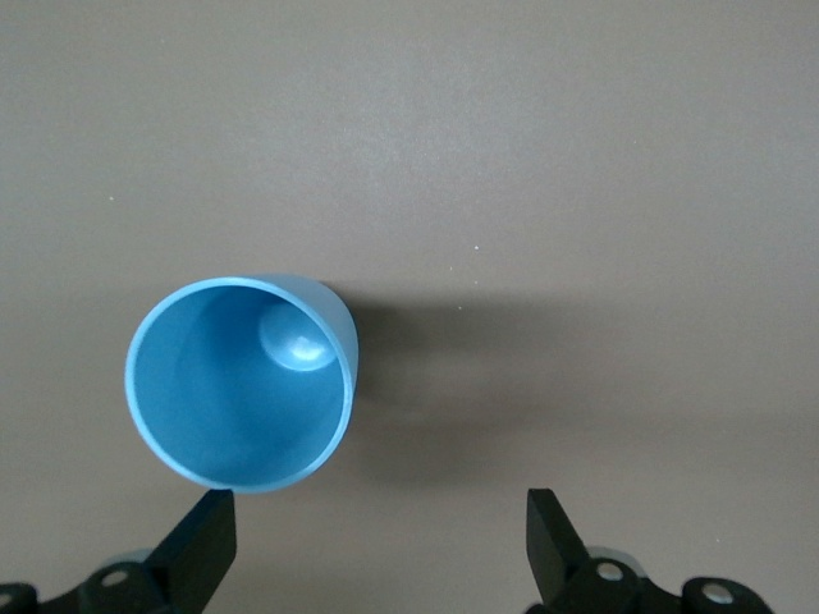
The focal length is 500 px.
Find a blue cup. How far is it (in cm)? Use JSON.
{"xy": [243, 363], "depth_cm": 25.1}
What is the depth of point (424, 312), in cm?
26.4
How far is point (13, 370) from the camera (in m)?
0.26
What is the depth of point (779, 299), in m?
0.26
